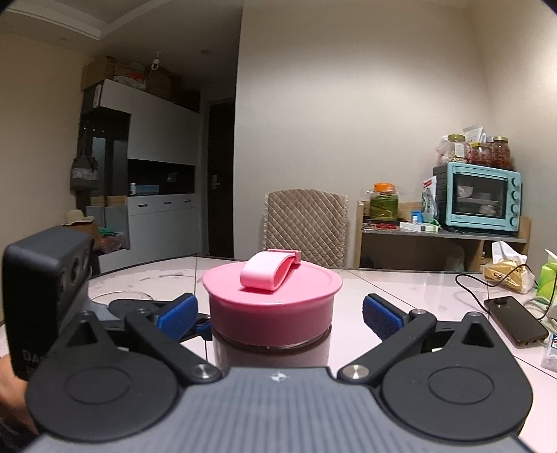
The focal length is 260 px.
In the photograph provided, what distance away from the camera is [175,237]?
281.3cm

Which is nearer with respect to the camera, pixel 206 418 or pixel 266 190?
pixel 206 418

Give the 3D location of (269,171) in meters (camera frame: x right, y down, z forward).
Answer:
(-0.061, -0.377, 1.500)

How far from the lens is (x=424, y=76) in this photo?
3.759 ft

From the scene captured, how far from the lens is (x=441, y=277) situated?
0.577m

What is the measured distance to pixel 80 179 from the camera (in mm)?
1785

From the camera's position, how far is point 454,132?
1.155 m

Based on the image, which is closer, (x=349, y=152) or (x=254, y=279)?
(x=254, y=279)

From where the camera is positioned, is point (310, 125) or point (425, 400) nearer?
point (425, 400)

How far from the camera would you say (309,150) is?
141.8 cm

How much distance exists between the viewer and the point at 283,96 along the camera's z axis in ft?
4.617

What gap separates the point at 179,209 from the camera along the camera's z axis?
2.873 m

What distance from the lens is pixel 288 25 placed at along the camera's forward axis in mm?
1311

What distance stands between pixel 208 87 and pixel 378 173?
272.7 cm

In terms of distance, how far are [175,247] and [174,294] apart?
2529 mm

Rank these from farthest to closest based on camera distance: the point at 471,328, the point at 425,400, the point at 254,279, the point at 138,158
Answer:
1. the point at 138,158
2. the point at 254,279
3. the point at 471,328
4. the point at 425,400

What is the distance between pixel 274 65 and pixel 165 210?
1919 millimetres

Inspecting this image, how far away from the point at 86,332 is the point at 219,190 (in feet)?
10.992

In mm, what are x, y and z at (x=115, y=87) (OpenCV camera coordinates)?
(-1499, -1346, 1721)

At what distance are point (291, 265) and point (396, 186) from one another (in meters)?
1.325

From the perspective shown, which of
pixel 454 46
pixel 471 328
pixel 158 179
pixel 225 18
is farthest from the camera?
pixel 158 179

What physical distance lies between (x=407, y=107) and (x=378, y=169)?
0.421m

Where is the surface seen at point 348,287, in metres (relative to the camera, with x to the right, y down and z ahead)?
(0.150, 0.113, 0.548)
